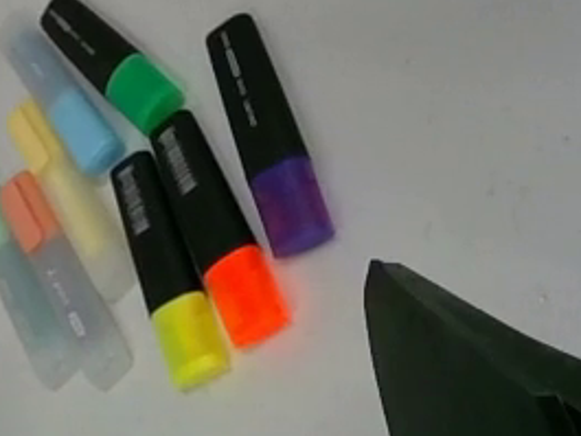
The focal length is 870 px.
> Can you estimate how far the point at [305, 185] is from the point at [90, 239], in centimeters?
approx. 11.2 cm
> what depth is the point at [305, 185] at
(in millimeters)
approx. 330 mm
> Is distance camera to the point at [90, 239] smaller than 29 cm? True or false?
false
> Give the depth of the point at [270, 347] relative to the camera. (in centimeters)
approx. 34.2 cm
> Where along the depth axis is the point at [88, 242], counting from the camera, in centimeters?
approx. 38.5 cm
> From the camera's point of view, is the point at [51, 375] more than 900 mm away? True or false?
false
